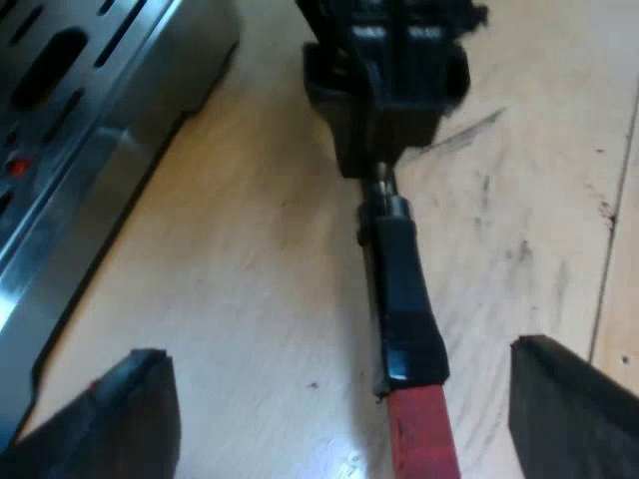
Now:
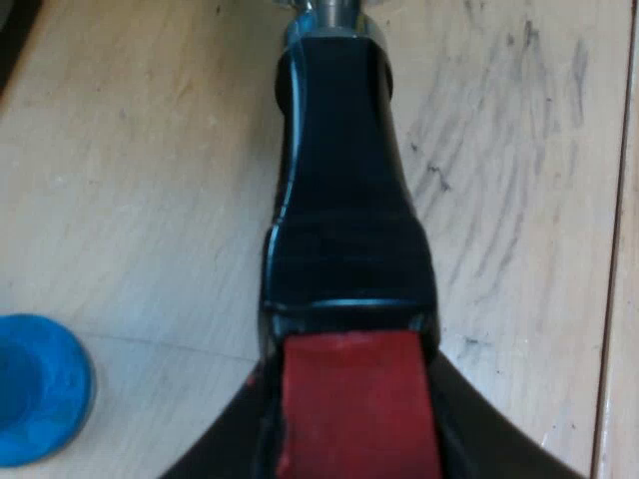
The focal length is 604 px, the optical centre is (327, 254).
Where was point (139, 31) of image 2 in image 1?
[220, 212]
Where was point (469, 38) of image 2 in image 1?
[476, 249]
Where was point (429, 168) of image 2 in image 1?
hidden
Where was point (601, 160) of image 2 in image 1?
hidden
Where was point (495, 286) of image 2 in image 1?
[477, 461]
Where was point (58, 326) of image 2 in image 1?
hidden
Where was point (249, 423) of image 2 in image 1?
on the gripper
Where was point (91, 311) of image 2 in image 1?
hidden
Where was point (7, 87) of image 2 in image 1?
[113, 245]
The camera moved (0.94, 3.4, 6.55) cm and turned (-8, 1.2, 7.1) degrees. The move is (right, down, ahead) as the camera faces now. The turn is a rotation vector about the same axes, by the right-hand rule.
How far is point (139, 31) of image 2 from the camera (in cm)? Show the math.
In image 1: (220, 212)
Lens distortion: small
With the camera's turn undone = (220, 212) rotated by (8, -1.2, -7.1) degrees = (195, 141)
Parallax in y = 141 - 31 = 110 px
Pixels from centre = 141 - 254 = -113 px
Depth = (focal length * move down - pixels from centre * move ahead) / parallax = (604 * 3.4 - (-113) * 6.55) / 110 = (2053.6 - (-740.15)) / 110 = 2793.75 / 110 = 25.4 cm
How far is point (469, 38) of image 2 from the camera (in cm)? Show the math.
In image 1: (476, 249)
Lens distortion: small
With the camera's turn undone = (476, 249) rotated by (8, -1.2, -7.1) degrees = (457, 147)
Parallax in y = 147 - 38 = 109 px
Pixels from centre = 147 - 254 = -107 px
Depth = (focal length * move down - pixels from centre * move ahead) / parallax = (604 * 3.4 - (-107) * 6.55) / 109 = (2053.6 - (-700.85)) / 109 = 2754.45 / 109 = 25.3 cm
